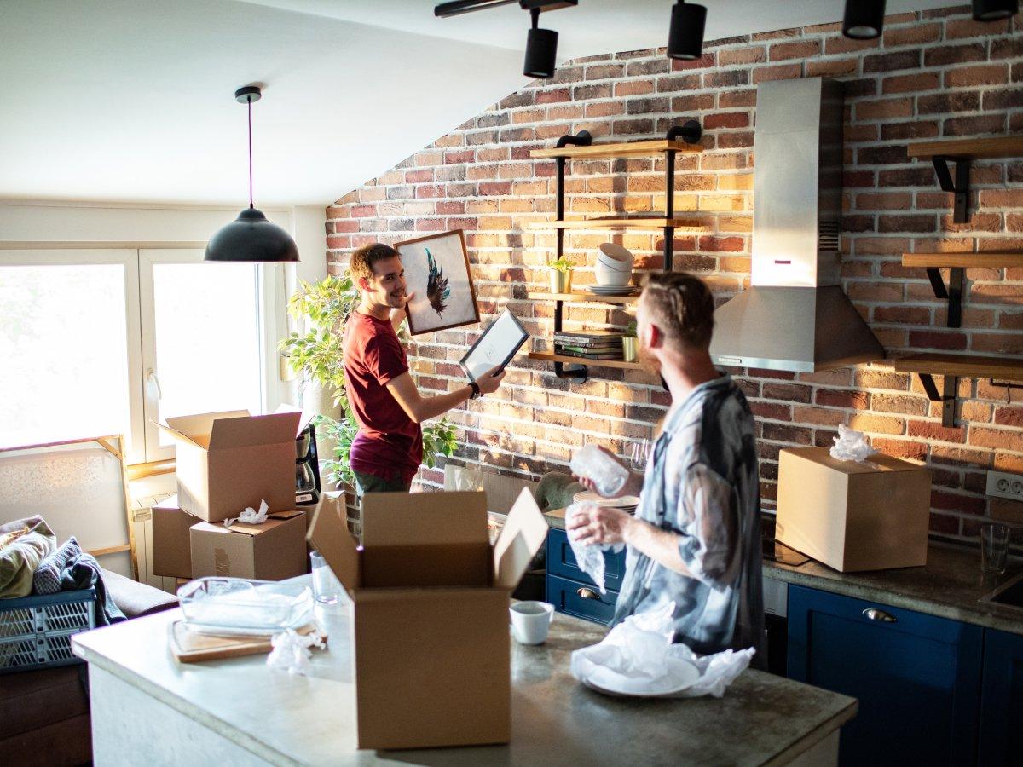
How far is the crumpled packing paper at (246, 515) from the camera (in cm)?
420.7
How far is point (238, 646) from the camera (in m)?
2.152
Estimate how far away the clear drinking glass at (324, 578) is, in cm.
232.2
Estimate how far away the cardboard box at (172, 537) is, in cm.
440.2
